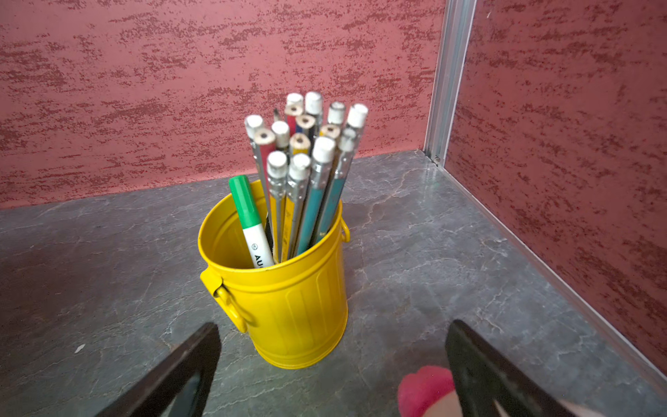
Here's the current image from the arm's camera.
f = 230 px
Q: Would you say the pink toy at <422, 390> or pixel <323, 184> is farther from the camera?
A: The pink toy at <422, 390>.
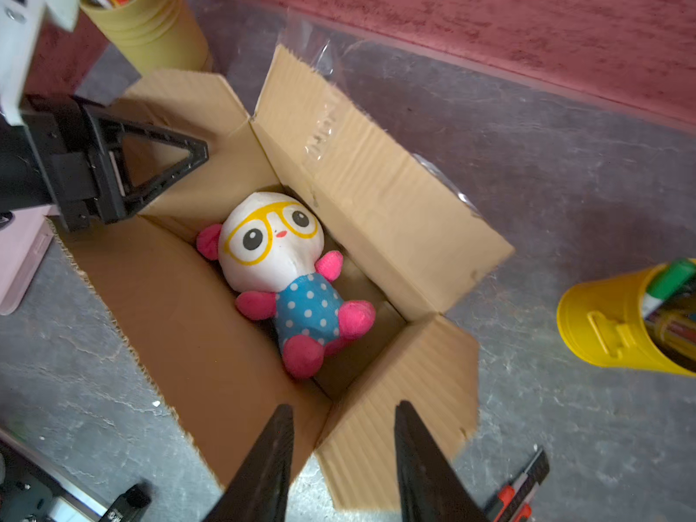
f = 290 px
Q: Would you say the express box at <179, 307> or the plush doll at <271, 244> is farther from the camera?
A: The plush doll.
